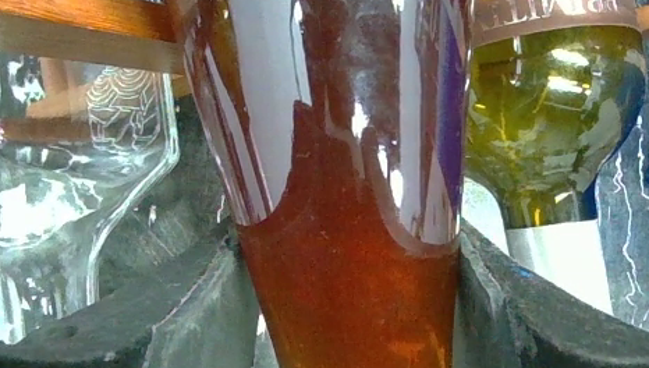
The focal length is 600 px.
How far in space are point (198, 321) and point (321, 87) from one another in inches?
1.56

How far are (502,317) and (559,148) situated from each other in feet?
0.35

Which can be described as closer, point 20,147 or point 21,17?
point 21,17

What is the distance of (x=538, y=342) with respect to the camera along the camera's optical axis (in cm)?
7.0

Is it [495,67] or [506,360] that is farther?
[495,67]

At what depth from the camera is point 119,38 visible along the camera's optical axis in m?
0.12

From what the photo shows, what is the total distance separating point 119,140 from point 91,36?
2.10 inches

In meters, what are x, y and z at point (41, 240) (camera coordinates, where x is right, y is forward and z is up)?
(-0.071, 0.156, -0.014)

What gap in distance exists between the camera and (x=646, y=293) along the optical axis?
0.924 feet

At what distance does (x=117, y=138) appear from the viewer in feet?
0.54

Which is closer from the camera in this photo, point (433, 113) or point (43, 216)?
point (433, 113)

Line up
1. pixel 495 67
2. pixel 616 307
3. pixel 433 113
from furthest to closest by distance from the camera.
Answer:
pixel 616 307 > pixel 495 67 > pixel 433 113

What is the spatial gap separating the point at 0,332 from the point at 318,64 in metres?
0.12

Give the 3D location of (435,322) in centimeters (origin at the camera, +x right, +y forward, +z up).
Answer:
(2.0, 10.8, -2.5)

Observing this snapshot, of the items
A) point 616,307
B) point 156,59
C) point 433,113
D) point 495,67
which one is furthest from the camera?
point 616,307

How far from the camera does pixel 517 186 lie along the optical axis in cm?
18.0

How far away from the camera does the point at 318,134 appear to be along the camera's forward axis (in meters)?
0.10

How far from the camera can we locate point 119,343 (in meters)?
0.07

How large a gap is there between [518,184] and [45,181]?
0.13 metres

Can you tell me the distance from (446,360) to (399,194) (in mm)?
36

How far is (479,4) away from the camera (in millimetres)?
161

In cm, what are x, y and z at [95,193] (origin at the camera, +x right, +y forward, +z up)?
(-6.0, 16.3, -0.2)

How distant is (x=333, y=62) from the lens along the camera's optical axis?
0.297ft
